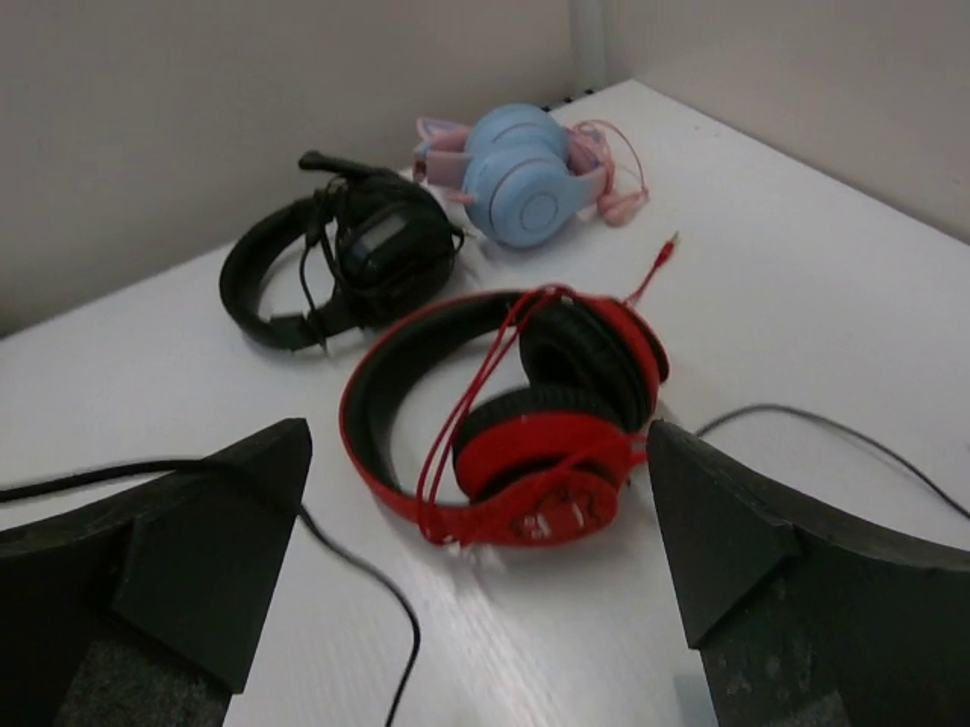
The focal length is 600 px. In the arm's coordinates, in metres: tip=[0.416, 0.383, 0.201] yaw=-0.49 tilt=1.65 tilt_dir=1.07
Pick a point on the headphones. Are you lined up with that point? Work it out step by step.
Headphones: pixel (391, 253)
Going straight down, the gripper lands at: (543, 668)
Gap right in the picture ≈ -0.085 m
Gap up in the picture ≈ 0.244 m
Picture right, in the arm's axes = (cos(yaw), sin(yaw)) = (cos(-0.49), sin(-0.49)) = (0.882, -0.471)
Picture up, in the arm's axes = (-sin(yaw), cos(yaw)) = (0.471, 0.882)
Move = gap right × picture right + gap up × picture up = -0.085 × (0.882, -0.471) + 0.244 × (0.471, 0.882) = (0.040, 0.255) m
Goal = tip + move = (0.416, 0.383) + (0.040, 0.255) = (0.456, 0.638) m
Length of the move = √(0.040² + 0.255²) = 0.258 m
Lined up (within 0.02 m)? 0.258 ≥ 0.02, so no
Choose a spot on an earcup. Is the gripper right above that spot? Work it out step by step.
Earcup: pixel (531, 427)
Going straight down, the gripper lands at: (543, 668)
Gap right in the picture ≈ 0.006 m, after correcting for the viewing angle (in raw pixels, the point is left of the landing spot)
Gap up in the picture ≈ 0.071 m
Picture right, in the arm's axes = (cos(yaw), sin(yaw)) = (cos(-0.49), sin(-0.49)) = (0.882, -0.471)
Picture up, in the arm's axes = (-sin(yaw), cos(yaw)) = (0.471, 0.882)
Move = gap right × picture right + gap up × picture up = 0.006 × (0.882, -0.471) + 0.071 × (0.471, 0.882) = (0.039, 0.060) m
Goal = tip + move = (0.416, 0.383) + (0.039, 0.060) = (0.455, 0.443) m
Length of the move = √(0.039² + 0.060²) = 0.072 m
Lined up (within 0.02 m)? 0.072 ≥ 0.02, so no
